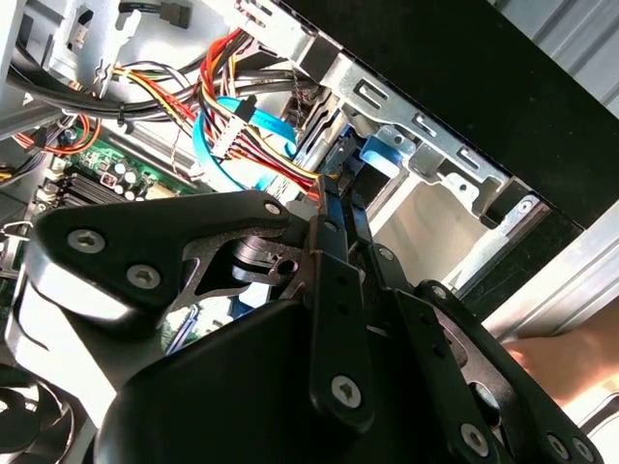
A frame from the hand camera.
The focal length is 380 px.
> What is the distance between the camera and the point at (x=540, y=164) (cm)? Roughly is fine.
14
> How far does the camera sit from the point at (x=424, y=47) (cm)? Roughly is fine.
12
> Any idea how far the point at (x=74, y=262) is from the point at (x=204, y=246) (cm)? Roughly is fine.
3
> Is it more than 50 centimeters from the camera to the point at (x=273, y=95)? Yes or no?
no
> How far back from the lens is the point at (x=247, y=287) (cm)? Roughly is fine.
12
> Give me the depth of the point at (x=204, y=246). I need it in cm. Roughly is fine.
9
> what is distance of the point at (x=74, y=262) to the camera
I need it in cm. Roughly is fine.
7
